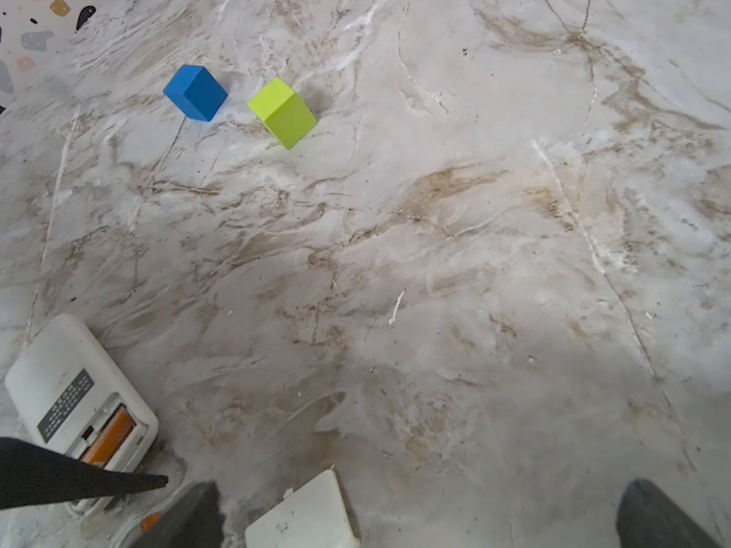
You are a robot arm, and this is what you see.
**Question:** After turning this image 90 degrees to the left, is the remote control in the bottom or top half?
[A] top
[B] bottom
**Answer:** B

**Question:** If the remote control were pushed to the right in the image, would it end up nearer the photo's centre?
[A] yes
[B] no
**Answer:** A

